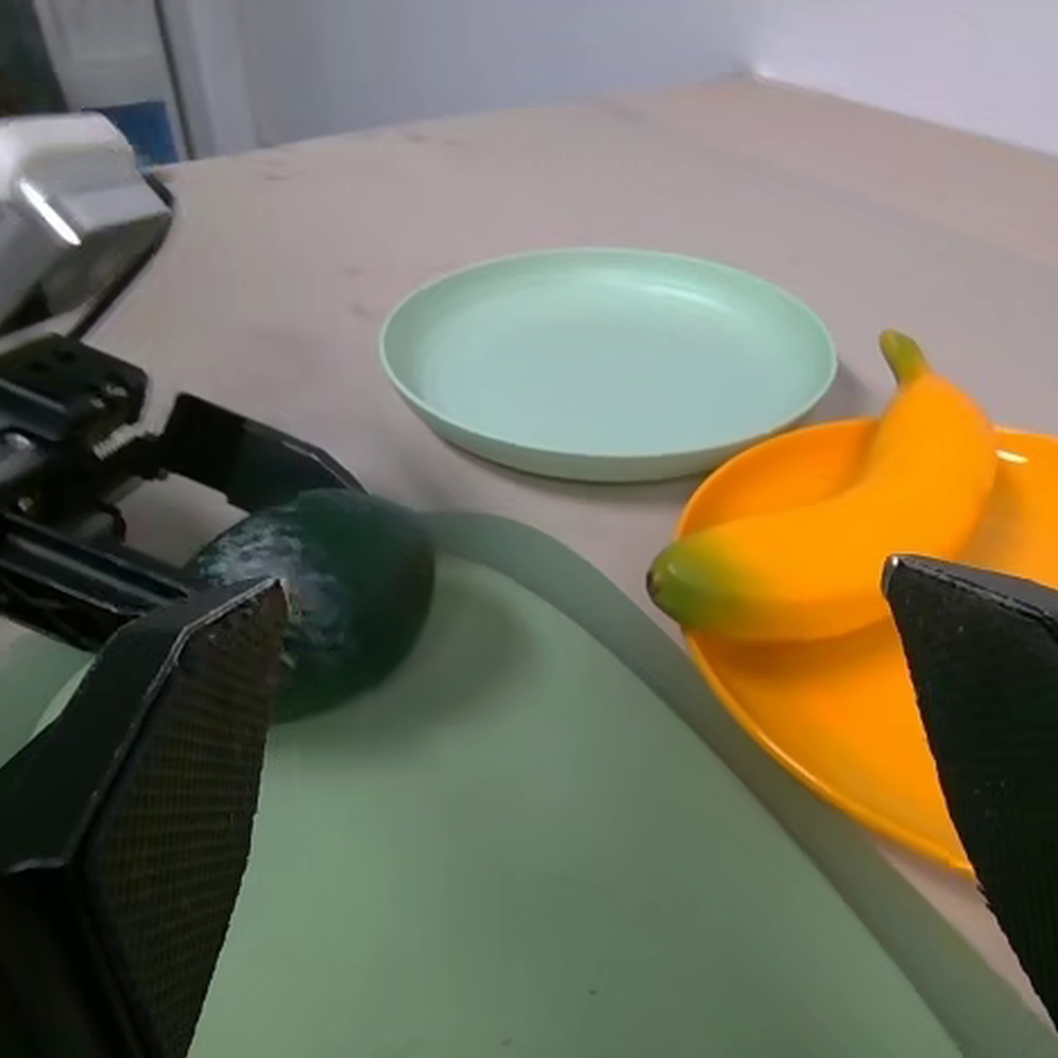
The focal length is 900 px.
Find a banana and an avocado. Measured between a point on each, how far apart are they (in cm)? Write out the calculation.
Banana: at (794, 575), depth ≈ 23.7 cm
Avocado: at (351, 554), depth ≈ 22.5 cm
Difference in the image plane ≈ 11.6 cm
Depth difference = 23.7 - 22.5 = 1.2 cm
Total distance = √(difference in the image plane² + depth difference²) = √(11.6² + 1.2²) = 11.7 cm
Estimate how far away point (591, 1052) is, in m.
0.18
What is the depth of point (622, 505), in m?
0.32
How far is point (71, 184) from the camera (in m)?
0.19
